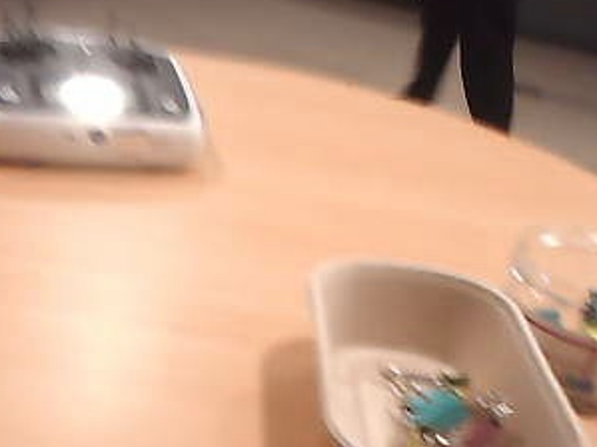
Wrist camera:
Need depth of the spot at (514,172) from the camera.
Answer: The estimated depth of the spot at (514,172) from the camera is 82.8cm.
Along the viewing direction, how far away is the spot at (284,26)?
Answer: Seen from the camera, the spot at (284,26) lies at a depth of 436.0cm.
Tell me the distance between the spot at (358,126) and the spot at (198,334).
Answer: The actual distance between the spot at (358,126) and the spot at (198,334) is close to 41.7cm.
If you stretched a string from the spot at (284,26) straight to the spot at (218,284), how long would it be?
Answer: The 3D distance between the spot at (284,26) and the spot at (218,284) comes to 392.2cm.
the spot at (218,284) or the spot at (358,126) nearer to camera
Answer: Of the two, the spot at (218,284) and the spot at (358,126), the one nearest the camera is the spot at (218,284).
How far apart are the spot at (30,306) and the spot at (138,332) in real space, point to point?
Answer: The distance of the spot at (30,306) from the spot at (138,332) is about 6.2cm.
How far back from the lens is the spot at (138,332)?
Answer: Seen from the camera, the spot at (138,332) lies at a depth of 49.0cm.
